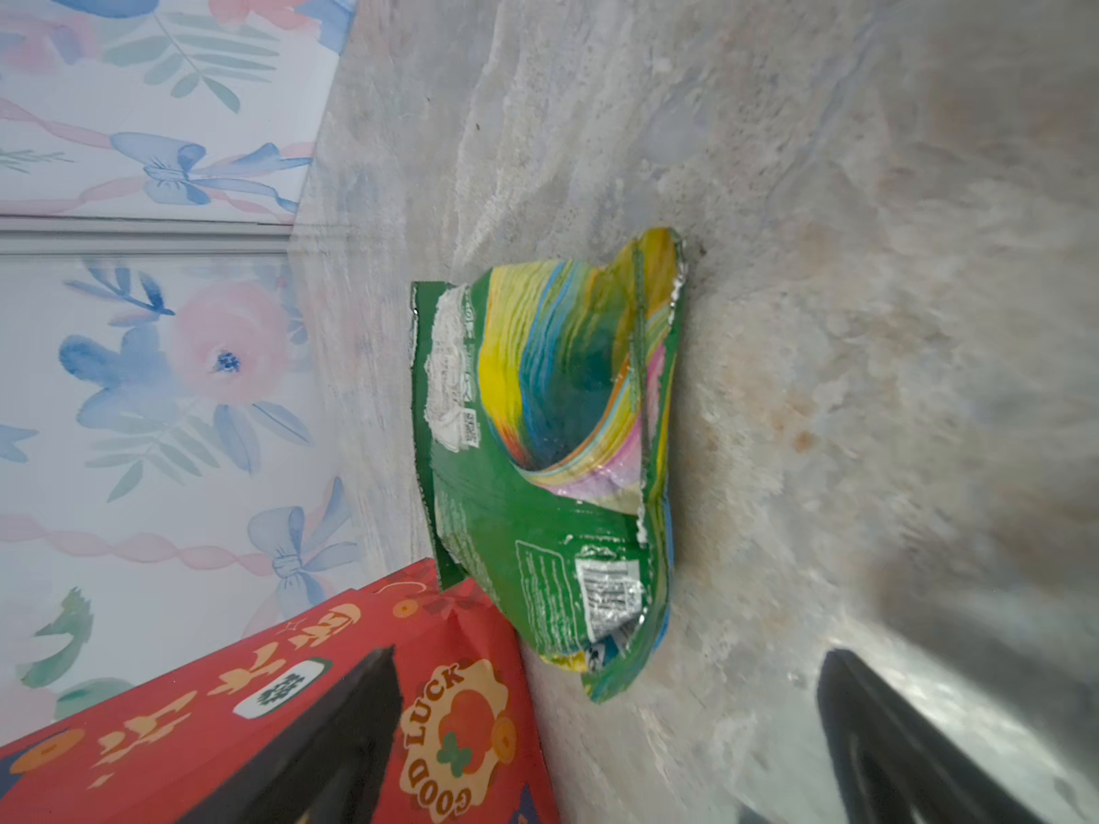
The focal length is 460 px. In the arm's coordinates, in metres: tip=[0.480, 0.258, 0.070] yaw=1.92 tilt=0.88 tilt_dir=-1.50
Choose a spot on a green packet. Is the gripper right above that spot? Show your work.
Green packet: at (547, 347)
Going straight down, the gripper lands at: (744, 575)
Error right in the image ≈ -0.046 m
Error up in the image ≈ 0.057 m
Image right, in the arm's axes = (cos(yaw), sin(yaw)) = (cos(1.92), sin(1.92)) = (-0.342, 0.940)
Image up, in the arm's axes = (-sin(yaw), cos(yaw)) = (-0.940, -0.342)
Move = error right × image right + error up × image up = -0.046 × (-0.342, 0.940) + 0.057 × (-0.940, -0.342) = (-0.038, -0.063) m
Goal = tip + move = (0.480, 0.258) + (-0.038, -0.063) = (0.442, 0.195) m
Distance to move = √((-0.038)² + (-0.063)²) = 0.074 m
Lined up (within 0.02 m)? 0.074 ≥ 0.02, so no
